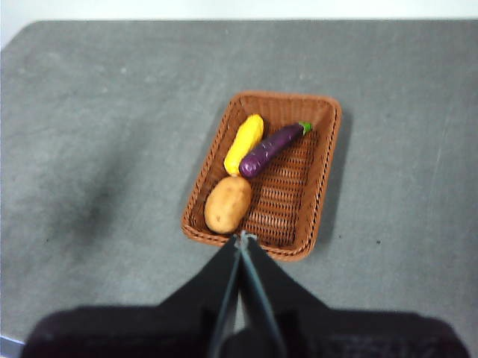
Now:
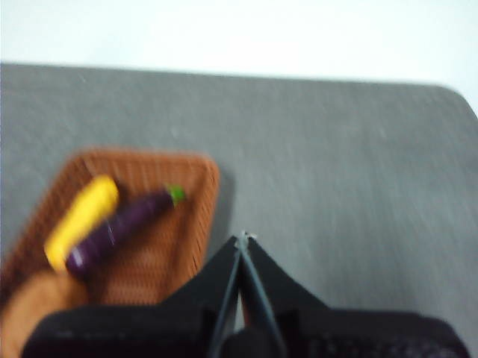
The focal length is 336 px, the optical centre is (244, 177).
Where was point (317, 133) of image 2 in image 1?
[433, 74]
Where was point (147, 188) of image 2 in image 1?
[284, 121]
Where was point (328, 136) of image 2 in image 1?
[443, 76]
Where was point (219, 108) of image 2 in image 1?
[340, 52]
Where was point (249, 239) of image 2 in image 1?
on the gripper
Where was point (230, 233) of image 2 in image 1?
[346, 158]
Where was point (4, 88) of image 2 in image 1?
[170, 42]
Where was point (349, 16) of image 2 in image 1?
out of view
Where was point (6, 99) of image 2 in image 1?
[173, 51]
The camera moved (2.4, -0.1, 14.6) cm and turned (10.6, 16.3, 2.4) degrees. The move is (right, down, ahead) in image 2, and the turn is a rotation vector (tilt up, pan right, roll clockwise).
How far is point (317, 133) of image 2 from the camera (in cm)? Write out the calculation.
Match in image 1: (433, 74)
Lens distortion: small
With the camera's turn undone = (433, 74) rotated by (-10.6, -16.3, -2.4) degrees = (315, 141)
Shift in y = 141 - 133 = 8 px, too small to triangulate
Depth by eye: about 55.9 cm
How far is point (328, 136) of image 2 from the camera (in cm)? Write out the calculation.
Match in image 1: (443, 76)
Lens distortion: small
With the camera's turn undone = (443, 76) rotated by (-10.6, -16.3, -2.4) degrees = (323, 143)
Shift in y = 143 - 136 = 7 px, too small to triangulate
Depth by eye: about 55.7 cm
